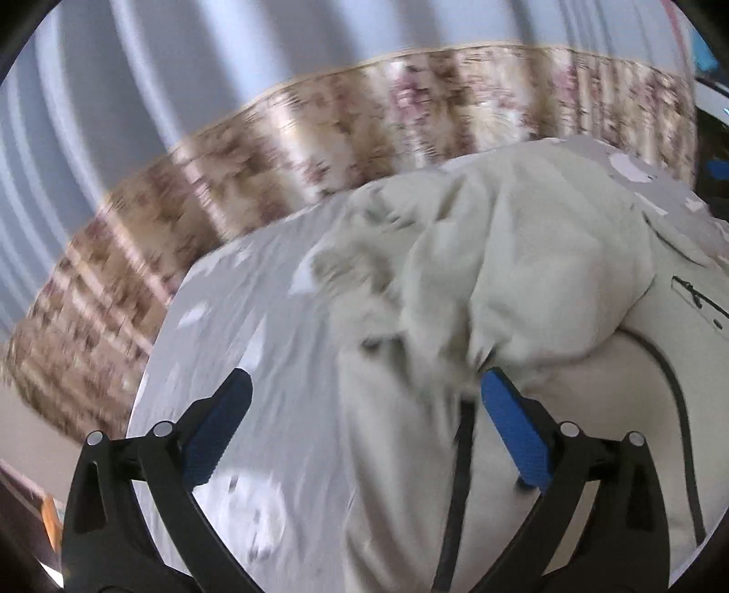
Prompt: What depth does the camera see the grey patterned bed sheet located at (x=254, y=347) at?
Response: 29.3 cm

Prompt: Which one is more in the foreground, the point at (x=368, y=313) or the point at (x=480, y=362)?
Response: the point at (x=480, y=362)

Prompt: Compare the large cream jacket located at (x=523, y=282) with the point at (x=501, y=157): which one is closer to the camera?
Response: the large cream jacket located at (x=523, y=282)

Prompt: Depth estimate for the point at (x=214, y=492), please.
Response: 17.6 cm

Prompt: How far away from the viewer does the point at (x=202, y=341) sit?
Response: 33.2 cm

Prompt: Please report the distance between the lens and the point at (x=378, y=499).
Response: 14.3 cm

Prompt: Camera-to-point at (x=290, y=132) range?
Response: 44.1 cm

